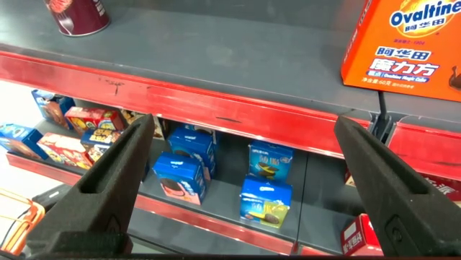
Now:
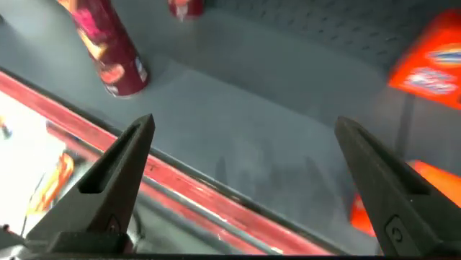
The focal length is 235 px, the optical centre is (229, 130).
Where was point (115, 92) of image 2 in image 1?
[70, 26]
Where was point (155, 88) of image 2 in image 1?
[116, 26]
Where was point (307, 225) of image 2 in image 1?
[298, 94]
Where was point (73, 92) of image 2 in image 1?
[24, 42]
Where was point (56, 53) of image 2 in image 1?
[6, 20]
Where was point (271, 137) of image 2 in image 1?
[242, 39]
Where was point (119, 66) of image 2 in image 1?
out of view
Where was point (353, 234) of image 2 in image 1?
[350, 92]
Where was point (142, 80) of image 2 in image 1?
[100, 13]
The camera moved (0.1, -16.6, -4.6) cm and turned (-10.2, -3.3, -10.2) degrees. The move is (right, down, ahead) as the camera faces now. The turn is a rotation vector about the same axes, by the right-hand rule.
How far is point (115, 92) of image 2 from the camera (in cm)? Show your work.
In image 1: (70, 26)
Lens distortion: small
Corrected for the turn = (70, 26) rotated by (10.2, 3.3, 10.2) degrees = (99, -52)
Shift in y = -52 - 92 = -144 px
Pixels from centre = -52 - 130 = -182 px
Depth = (focal length * move down - pixels from centre * move ahead) / shift = (235 * (-16.6) - (-182) * (-4.6)) / (-144) = (-3901 - 837.2) / (-144) = -4738.2 / (-144) = 32.9 cm
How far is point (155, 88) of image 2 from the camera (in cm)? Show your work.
In image 1: (116, 26)
Lens distortion: small
Corrected for the turn = (116, 26) rotated by (10.2, 3.3, 10.2) degrees = (146, -45)
Shift in y = -45 - 88 = -133 px
Pixels from centre = -45 - 130 = -175 px
Depth = (focal length * move down - pixels from centre * move ahead) / shift = (235 * (-16.6) - (-175) * (-4.6)) / (-133) = (-3901 - 805) / (-133) = -4706 / (-133) = 35.4 cm
